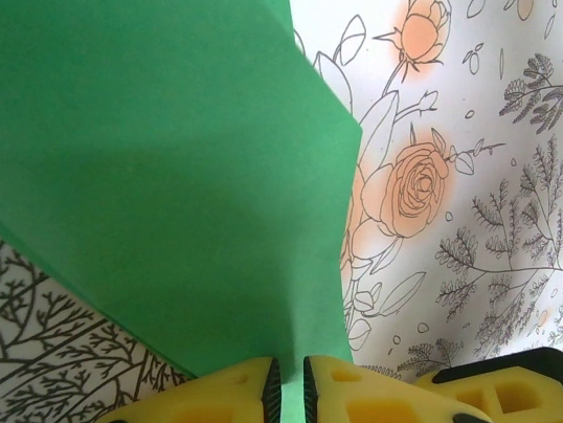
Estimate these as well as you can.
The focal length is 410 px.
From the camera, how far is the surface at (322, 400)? 6.8 centimetres.
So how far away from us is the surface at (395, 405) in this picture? 6.8 centimetres.
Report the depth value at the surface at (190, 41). 6.5 centimetres.
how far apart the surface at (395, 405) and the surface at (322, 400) 1.2 centimetres.
